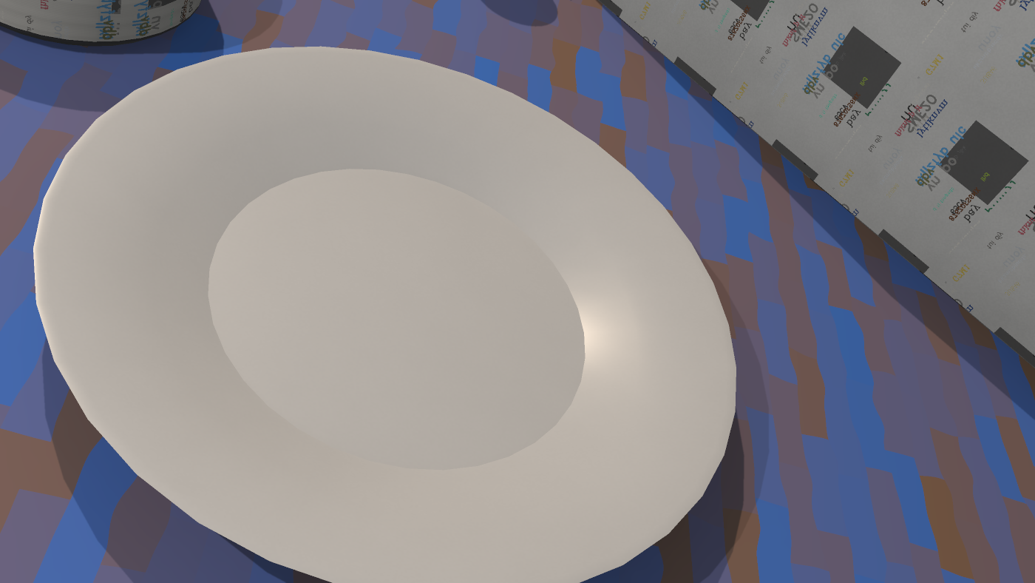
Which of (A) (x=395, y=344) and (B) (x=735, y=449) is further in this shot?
(B) (x=735, y=449)

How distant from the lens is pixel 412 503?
0.783 ft

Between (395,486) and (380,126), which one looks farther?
(380,126)

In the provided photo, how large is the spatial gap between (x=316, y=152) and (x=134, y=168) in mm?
59

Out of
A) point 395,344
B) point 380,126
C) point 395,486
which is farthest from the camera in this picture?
point 380,126

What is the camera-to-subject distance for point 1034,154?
1.147 ft

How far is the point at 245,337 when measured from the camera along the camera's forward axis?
26.0 centimetres

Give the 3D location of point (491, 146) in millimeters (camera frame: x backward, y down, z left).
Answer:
(-335, -49, 9)

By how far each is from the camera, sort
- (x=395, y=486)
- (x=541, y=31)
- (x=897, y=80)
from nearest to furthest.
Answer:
(x=395, y=486)
(x=897, y=80)
(x=541, y=31)

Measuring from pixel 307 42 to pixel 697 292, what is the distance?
0.165 m

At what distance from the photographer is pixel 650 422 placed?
27.7cm

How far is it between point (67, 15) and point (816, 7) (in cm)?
26.3

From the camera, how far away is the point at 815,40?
0.388 metres

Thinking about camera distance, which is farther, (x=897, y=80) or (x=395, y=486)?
(x=897, y=80)

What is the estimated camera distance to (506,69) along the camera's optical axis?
38.9cm

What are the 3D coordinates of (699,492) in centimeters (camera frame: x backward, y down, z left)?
(-25.8, 5.2, -4.7)

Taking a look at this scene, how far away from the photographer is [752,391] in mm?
318

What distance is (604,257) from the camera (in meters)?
0.320

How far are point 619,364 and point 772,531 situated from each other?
0.208 feet

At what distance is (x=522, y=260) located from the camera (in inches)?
12.40

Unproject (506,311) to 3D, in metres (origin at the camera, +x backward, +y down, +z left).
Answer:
(-0.298, 0.006, 0.003)

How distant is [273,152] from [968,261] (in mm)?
257

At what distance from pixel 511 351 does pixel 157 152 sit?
0.114 meters
